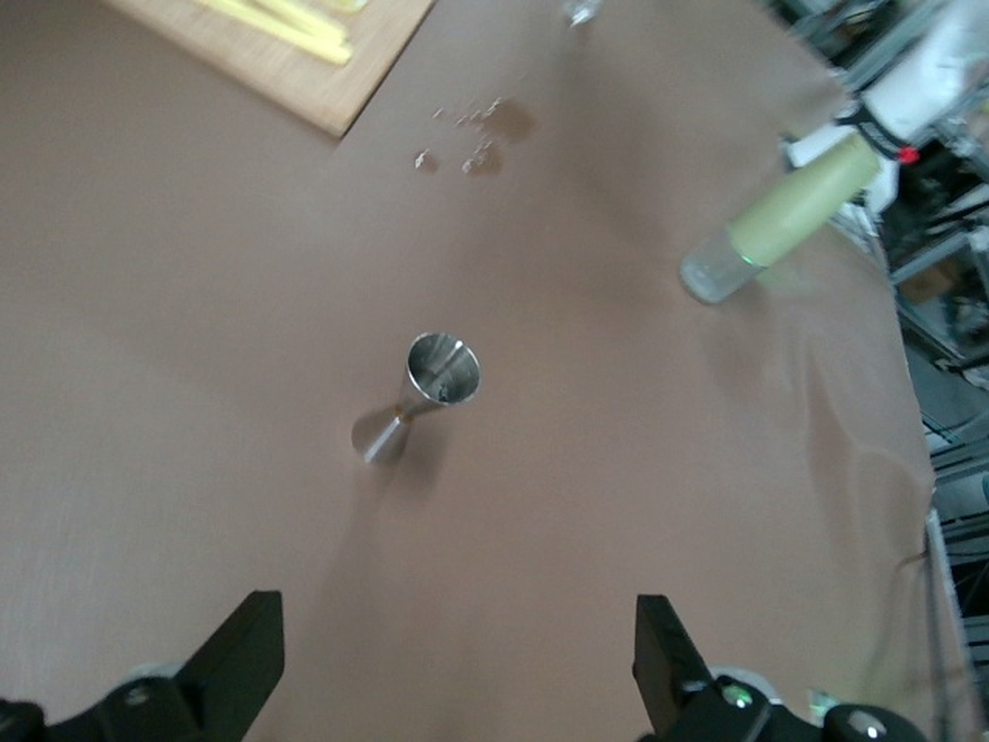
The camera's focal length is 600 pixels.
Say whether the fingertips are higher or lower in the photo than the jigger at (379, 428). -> lower
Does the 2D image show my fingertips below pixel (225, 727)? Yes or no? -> no
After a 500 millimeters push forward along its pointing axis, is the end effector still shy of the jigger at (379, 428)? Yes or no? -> no
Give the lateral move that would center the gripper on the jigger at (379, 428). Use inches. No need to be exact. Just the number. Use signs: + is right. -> -3
